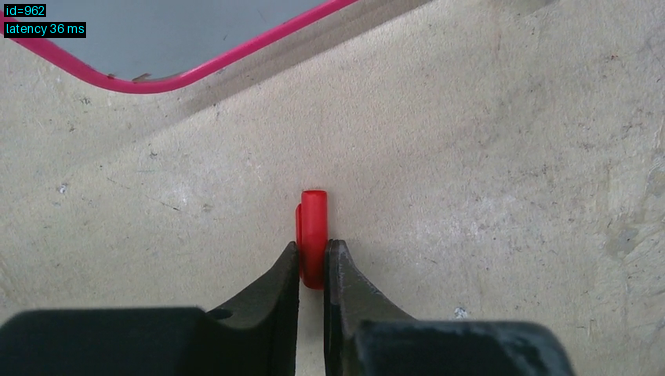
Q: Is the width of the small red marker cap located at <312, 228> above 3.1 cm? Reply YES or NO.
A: NO
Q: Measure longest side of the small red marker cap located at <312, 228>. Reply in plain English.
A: Based on the photo, the length of the small red marker cap located at <312, 228> is estimated at 4.2 cm.
